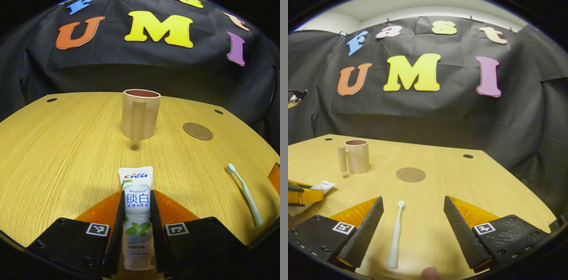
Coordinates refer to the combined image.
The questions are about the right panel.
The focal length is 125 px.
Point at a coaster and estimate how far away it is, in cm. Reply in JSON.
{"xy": [410, 174], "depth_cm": 36.6}
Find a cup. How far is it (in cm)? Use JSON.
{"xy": [356, 156], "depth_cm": 31.3}
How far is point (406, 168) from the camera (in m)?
0.407
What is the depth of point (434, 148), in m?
0.686
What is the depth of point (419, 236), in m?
0.148
